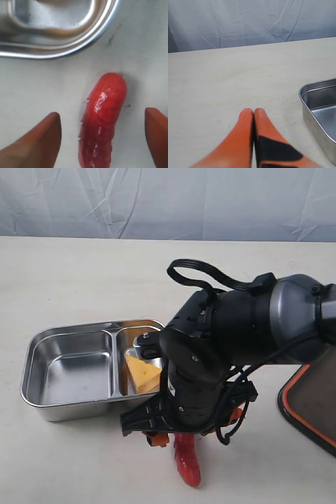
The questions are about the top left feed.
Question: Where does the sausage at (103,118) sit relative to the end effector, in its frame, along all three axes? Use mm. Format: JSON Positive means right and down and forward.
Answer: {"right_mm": -1, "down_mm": 0, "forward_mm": 7}

